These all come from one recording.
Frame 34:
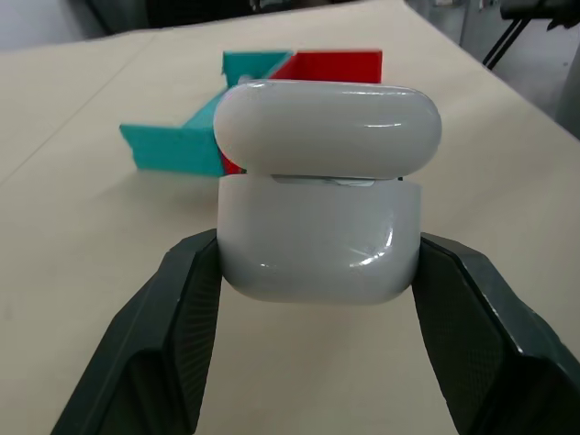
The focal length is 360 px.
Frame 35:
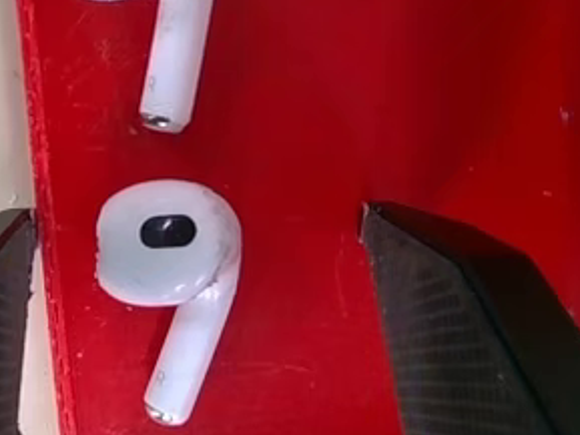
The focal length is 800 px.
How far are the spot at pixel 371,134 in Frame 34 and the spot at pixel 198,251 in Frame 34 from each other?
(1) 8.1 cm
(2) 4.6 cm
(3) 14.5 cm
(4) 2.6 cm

2

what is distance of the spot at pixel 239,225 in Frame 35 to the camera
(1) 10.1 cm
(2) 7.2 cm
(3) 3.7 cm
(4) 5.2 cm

1

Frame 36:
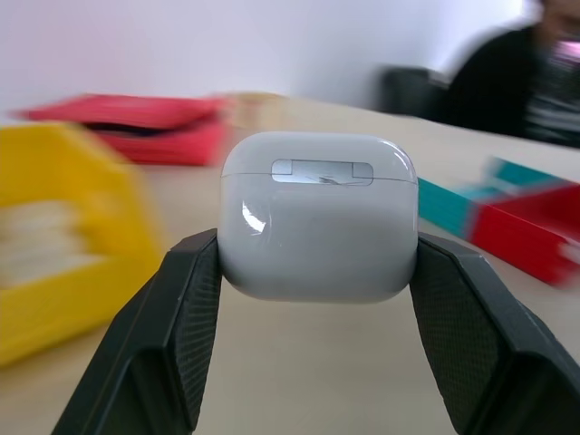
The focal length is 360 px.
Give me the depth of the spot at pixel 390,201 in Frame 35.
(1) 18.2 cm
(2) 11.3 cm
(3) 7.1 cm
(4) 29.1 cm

2

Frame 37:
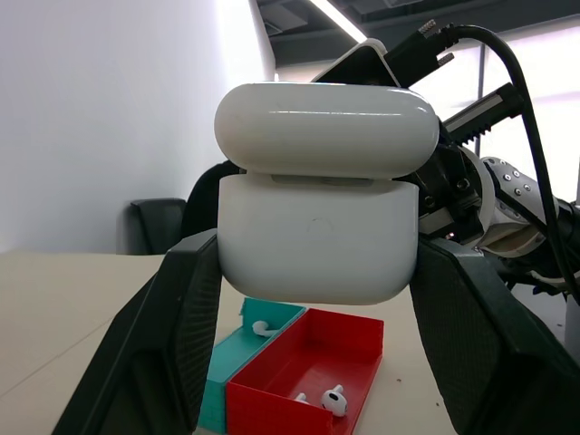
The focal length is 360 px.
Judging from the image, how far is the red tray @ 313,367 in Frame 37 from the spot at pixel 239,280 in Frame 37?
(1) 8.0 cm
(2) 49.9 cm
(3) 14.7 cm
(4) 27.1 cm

4

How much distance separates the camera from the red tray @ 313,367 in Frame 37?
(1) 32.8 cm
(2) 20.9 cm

1

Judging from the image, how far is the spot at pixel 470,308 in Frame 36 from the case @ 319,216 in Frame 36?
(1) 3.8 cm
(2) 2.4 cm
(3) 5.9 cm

1

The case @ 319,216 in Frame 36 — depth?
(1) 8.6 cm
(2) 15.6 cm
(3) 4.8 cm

1

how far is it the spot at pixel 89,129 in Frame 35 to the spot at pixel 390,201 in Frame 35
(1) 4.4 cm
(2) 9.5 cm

1

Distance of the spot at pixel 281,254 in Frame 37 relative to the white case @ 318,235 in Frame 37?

1.0 cm

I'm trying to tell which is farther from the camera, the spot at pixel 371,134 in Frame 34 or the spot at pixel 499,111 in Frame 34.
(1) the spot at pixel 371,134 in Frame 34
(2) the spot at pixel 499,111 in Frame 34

2

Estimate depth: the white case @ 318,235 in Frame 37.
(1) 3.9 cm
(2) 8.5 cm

2

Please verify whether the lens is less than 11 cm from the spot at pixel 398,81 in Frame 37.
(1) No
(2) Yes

1

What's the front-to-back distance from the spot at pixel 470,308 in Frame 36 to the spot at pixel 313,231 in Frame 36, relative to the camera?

2.1 cm

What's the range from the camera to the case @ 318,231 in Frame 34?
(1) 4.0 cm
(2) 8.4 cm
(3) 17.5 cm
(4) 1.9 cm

2

